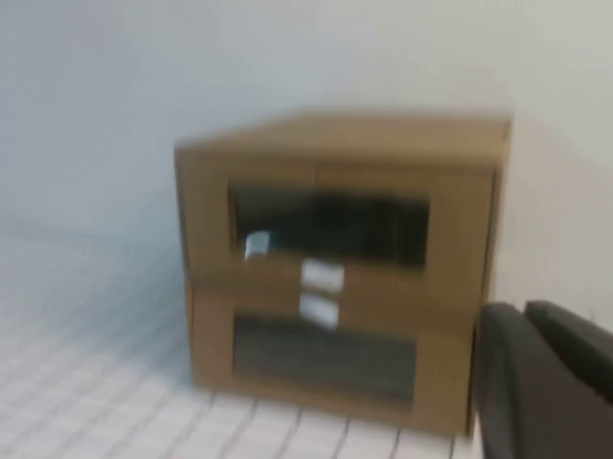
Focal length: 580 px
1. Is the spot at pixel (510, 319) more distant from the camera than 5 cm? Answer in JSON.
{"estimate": true}
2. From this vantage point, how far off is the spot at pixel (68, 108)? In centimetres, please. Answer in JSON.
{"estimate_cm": 84.4}
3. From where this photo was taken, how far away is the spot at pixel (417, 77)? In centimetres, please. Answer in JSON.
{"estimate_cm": 69.3}
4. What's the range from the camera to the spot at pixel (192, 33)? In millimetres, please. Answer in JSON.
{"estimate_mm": 754}
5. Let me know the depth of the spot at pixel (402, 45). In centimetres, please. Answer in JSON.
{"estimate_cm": 68.6}
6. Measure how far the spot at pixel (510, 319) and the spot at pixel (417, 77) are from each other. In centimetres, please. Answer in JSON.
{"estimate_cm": 63.4}
